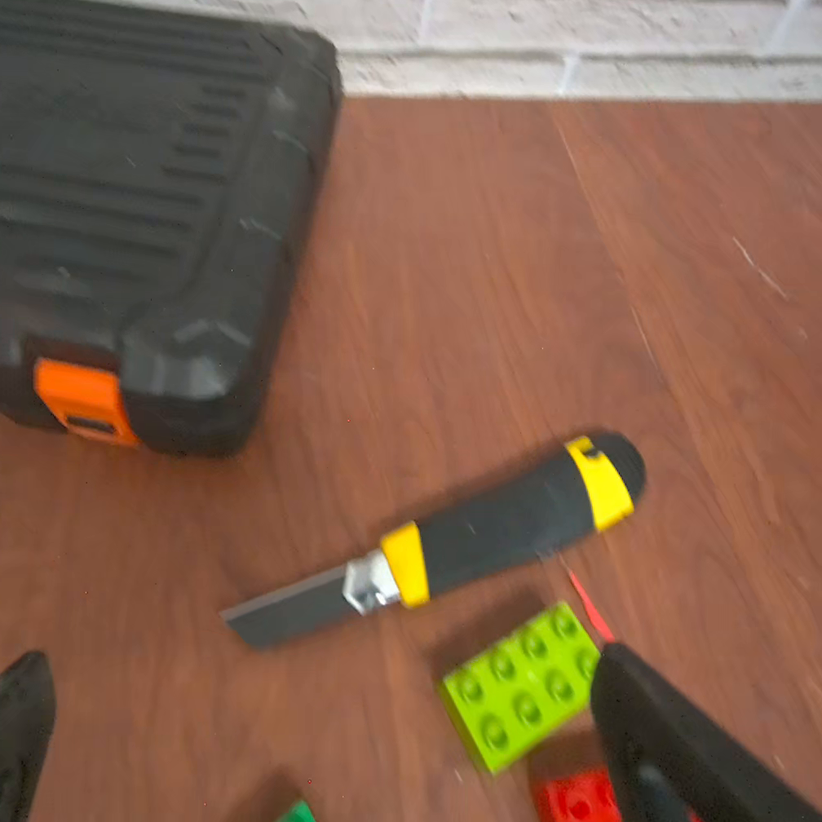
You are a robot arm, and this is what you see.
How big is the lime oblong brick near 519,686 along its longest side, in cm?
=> About 6.6 cm.
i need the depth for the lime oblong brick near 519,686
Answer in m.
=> About 0.220 m from the camera.
